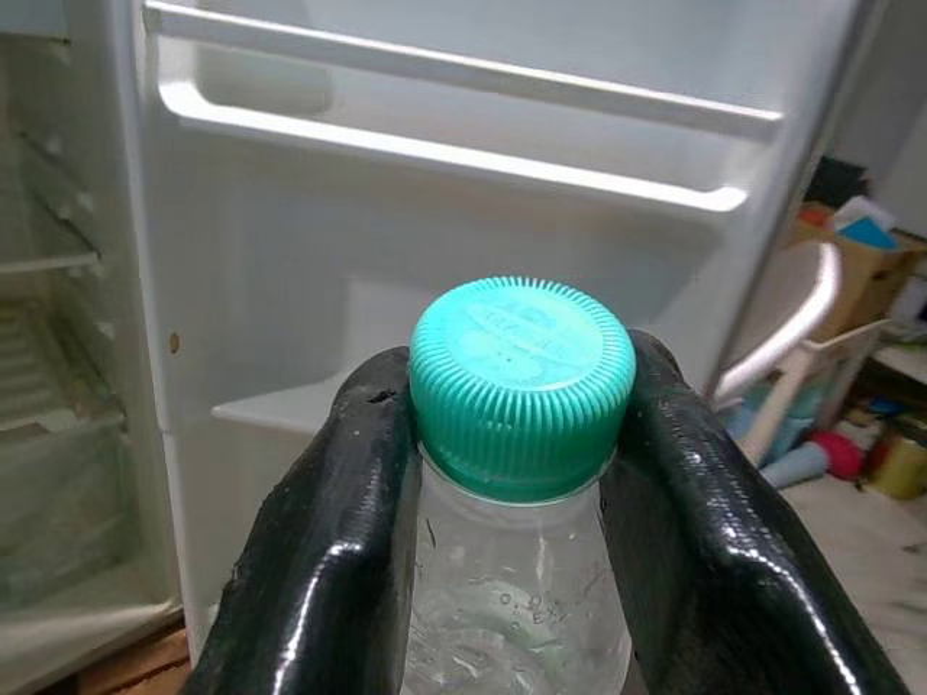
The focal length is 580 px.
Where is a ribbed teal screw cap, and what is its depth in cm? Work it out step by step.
Position in the image: (523, 362)
Opposite edges: (411, 383), (627, 397)
Apparent size = sqrt((627 - 411)^2 + (397 - 383)^2) = 216 px
Actual size: about 2.8 cm
Distance from the camera = focal length * actual size / apparent size = 580 * 2.8 / 216 = 7.5 cm
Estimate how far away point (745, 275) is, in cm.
32.7
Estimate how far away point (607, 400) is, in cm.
7.3
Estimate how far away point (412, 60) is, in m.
0.29
